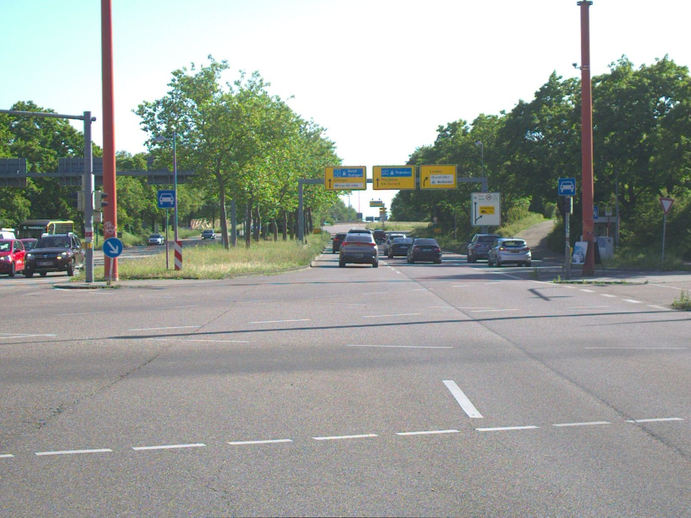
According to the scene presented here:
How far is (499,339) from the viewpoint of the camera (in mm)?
21664

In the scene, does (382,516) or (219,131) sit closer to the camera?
(382,516)

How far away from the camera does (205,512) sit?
8444mm

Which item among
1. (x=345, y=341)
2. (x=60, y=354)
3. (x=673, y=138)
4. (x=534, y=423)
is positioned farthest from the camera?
(x=673, y=138)

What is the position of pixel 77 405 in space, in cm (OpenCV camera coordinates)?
(-243, 132, 1338)

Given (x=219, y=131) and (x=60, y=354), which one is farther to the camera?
(x=219, y=131)

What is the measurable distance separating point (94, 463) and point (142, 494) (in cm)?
122

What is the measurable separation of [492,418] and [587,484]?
10.4 ft

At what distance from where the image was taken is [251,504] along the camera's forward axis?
866 centimetres

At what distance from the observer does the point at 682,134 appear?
73790mm

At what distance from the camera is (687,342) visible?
69.0 feet

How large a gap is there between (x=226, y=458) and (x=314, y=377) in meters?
5.51

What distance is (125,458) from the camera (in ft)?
34.0

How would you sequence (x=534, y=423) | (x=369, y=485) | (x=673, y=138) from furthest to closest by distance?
1. (x=673, y=138)
2. (x=534, y=423)
3. (x=369, y=485)

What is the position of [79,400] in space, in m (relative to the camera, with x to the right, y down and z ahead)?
(-2.48, 1.31, 13.76)

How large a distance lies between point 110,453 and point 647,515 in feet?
13.4

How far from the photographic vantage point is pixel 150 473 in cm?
985

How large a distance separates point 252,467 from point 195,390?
4575mm

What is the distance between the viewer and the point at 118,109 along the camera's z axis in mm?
47857

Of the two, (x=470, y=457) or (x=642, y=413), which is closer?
(x=470, y=457)

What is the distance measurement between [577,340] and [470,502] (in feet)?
42.2

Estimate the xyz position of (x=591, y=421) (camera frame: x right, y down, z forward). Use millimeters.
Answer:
(2064, 1358, 12469)

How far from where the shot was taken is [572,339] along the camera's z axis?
21428 millimetres
